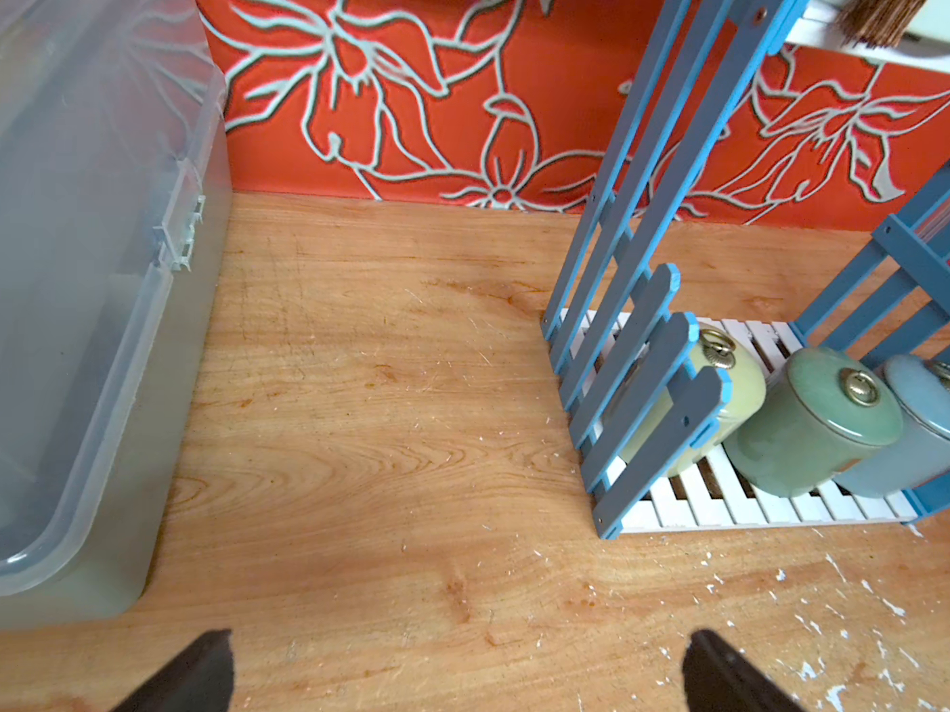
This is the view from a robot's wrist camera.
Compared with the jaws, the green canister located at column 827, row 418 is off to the right.
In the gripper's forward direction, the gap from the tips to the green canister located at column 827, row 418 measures 8.2 inches.
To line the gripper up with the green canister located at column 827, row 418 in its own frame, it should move 10.1 inches to the right and 2.7 inches down.
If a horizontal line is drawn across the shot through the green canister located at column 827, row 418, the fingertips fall below it.
